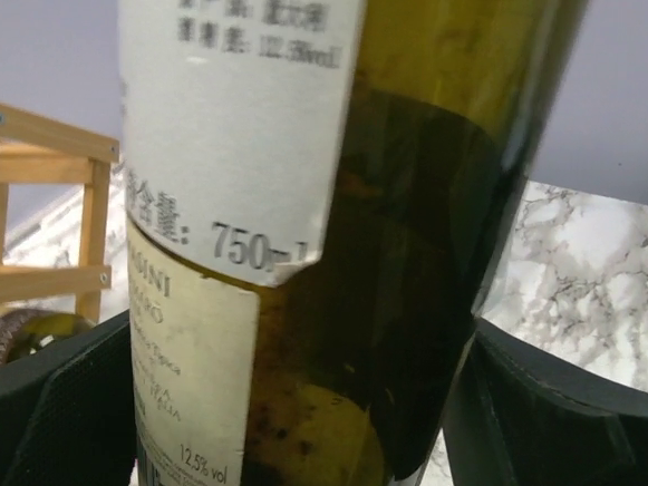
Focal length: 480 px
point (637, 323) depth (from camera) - 384 mm
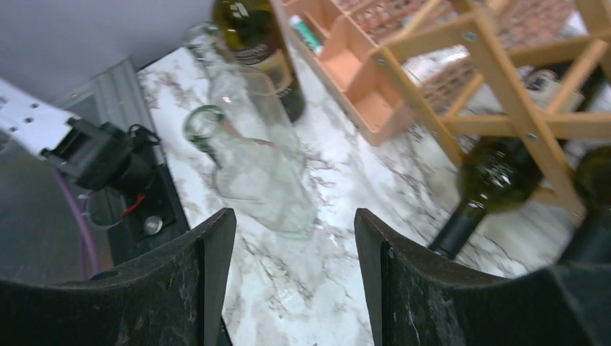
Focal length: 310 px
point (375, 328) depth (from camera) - 107 mm
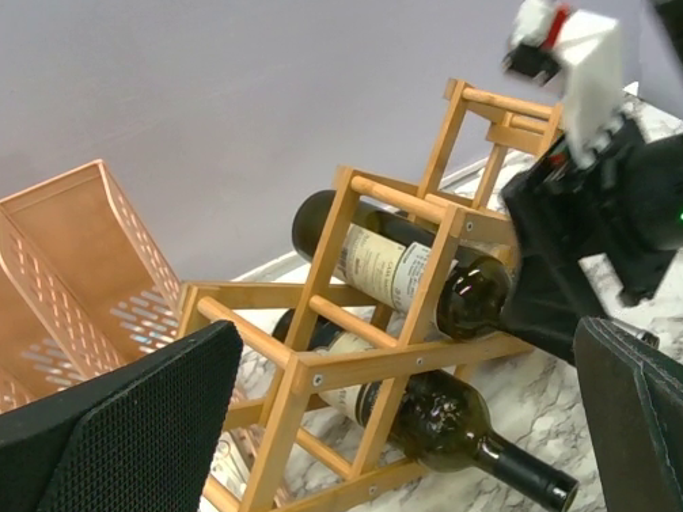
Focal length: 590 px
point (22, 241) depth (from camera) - 500 mm
